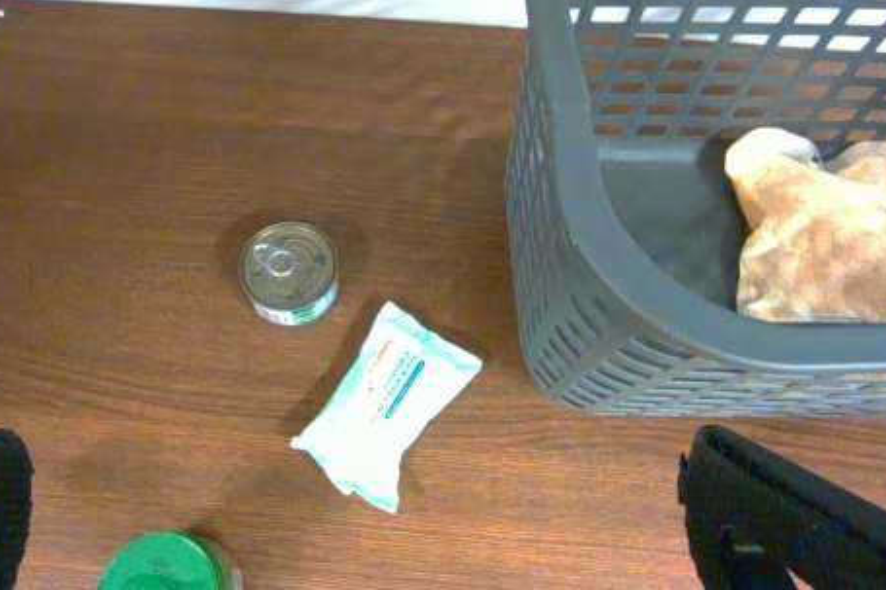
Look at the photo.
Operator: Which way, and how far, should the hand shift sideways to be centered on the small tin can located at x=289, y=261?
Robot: My estimate is 6.9 cm left.
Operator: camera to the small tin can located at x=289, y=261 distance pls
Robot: Looks like 48.5 cm.
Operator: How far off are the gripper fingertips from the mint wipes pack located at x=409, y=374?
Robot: approx 36.0 cm
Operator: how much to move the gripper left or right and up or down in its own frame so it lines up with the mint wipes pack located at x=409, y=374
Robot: Shift 2.2 cm right and 21.1 cm down.
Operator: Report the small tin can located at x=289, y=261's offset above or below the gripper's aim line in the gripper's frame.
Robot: Shift 15.6 cm down.
